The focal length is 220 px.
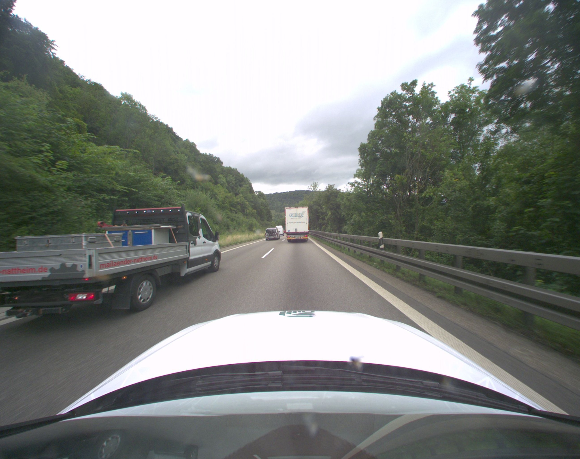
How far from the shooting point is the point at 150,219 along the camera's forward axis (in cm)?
495

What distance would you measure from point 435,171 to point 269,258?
50.0 ft

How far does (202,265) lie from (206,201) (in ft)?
92.3

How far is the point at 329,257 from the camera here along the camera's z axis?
11397 millimetres

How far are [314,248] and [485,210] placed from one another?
407 inches

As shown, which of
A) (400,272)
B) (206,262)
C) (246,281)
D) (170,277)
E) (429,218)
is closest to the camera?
(170,277)

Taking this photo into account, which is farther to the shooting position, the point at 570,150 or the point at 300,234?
the point at 300,234

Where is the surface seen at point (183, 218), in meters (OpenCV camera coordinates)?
(-3.07, -0.26, 6.03)

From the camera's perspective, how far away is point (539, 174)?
8418 millimetres

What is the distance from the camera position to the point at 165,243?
501cm

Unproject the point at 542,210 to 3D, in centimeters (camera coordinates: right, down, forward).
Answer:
(735, -52, 641)

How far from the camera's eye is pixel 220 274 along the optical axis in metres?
7.44

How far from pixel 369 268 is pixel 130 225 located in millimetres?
7419

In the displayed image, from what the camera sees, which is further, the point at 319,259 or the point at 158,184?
the point at 158,184

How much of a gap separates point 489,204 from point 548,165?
3.25 meters

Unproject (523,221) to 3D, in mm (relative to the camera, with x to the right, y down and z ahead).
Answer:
(10278, -278, 9723)

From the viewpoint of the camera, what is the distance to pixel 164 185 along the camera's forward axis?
16781 millimetres

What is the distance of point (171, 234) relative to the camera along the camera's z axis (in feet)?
17.7

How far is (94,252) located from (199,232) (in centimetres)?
300

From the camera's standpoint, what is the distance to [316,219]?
227 ft

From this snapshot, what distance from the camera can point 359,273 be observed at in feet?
24.0

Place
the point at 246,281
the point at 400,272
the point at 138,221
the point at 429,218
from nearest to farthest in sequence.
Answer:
the point at 138,221, the point at 246,281, the point at 400,272, the point at 429,218

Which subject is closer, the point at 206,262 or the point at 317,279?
the point at 317,279
